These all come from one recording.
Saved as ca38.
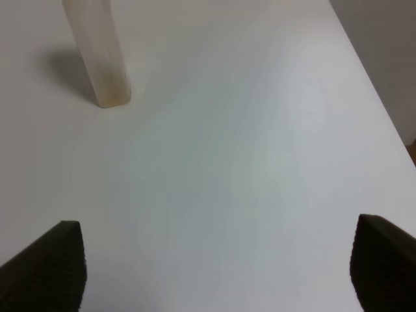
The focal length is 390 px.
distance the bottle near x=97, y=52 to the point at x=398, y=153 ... 31.0cm
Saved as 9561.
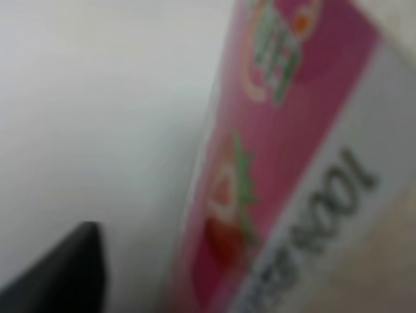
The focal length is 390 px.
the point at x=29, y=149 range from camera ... 17.9cm
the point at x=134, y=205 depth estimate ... 17.5cm
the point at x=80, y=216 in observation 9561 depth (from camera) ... 16.4cm
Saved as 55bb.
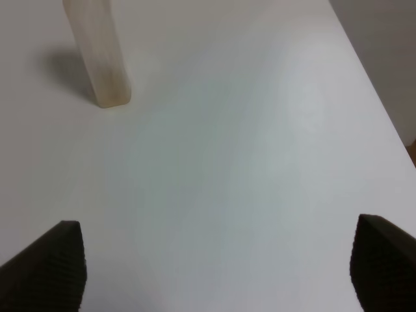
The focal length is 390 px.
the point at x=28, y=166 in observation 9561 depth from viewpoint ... 17.3cm
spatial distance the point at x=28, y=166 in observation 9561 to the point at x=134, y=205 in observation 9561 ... 4.8cm
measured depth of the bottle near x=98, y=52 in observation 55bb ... 35.8cm
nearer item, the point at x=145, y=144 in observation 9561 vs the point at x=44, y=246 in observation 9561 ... The point at x=44, y=246 in observation 9561
